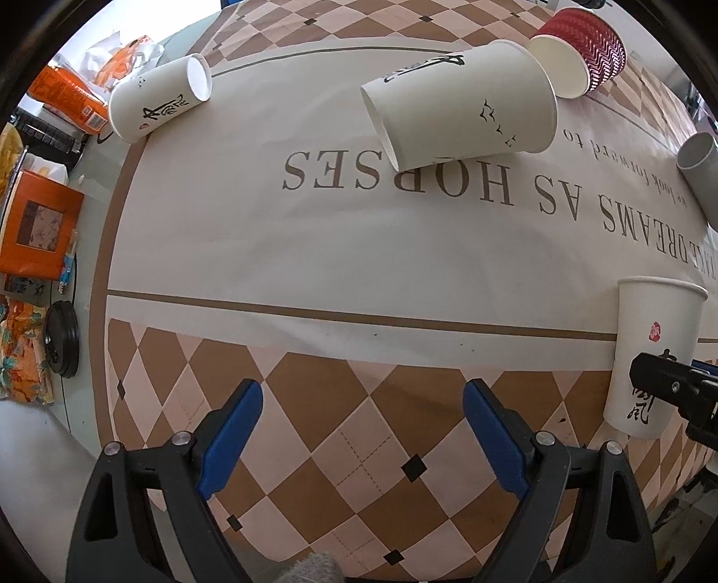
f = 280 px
Of the surface at (242, 145) and the large white cup at (462, 107), nearest the camera position is the large white cup at (462, 107).
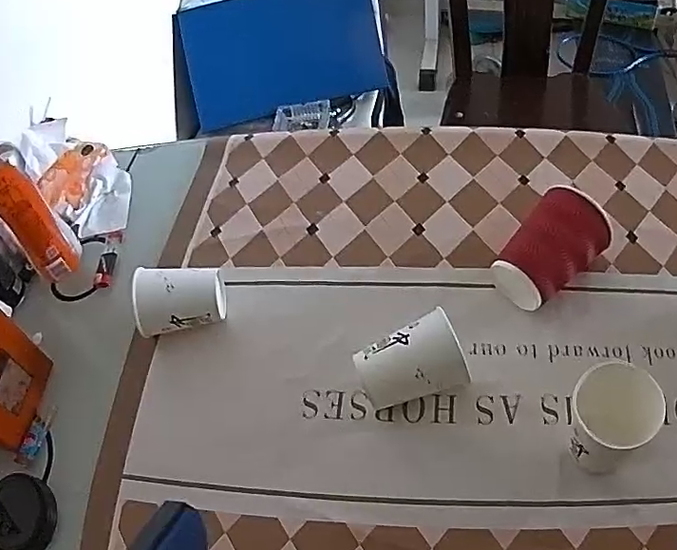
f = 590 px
Of the white paper cup at (613, 412) and the dark wooden chair at (532, 6), nearest the camera position is the white paper cup.
